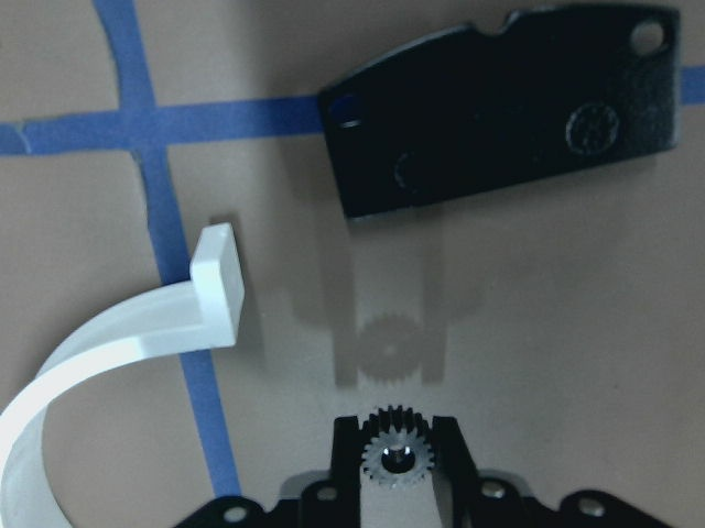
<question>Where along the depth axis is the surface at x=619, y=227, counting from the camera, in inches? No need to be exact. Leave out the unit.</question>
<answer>6</answer>
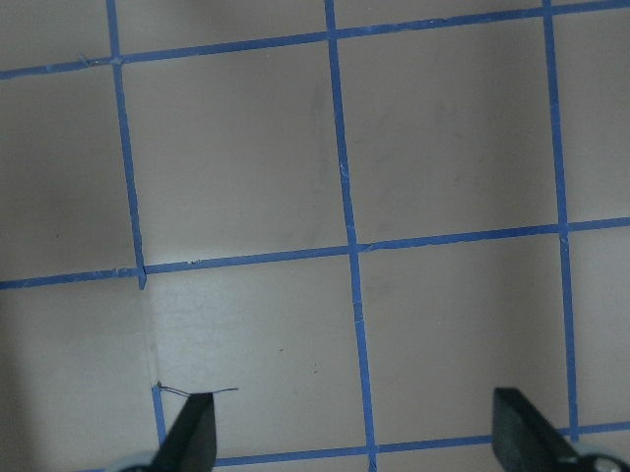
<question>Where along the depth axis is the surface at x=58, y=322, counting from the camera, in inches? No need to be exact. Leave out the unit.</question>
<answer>21</answer>
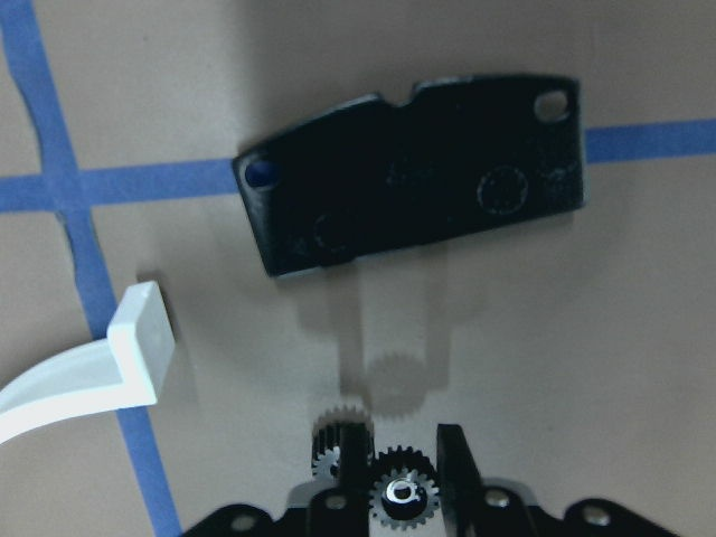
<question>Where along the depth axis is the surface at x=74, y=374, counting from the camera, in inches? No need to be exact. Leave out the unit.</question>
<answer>6</answer>
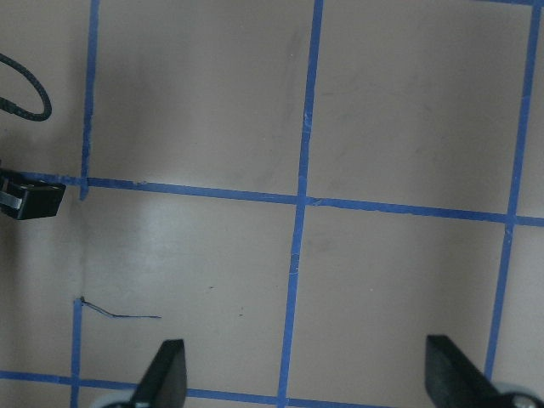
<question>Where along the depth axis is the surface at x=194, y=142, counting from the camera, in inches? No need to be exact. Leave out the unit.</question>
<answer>17</answer>
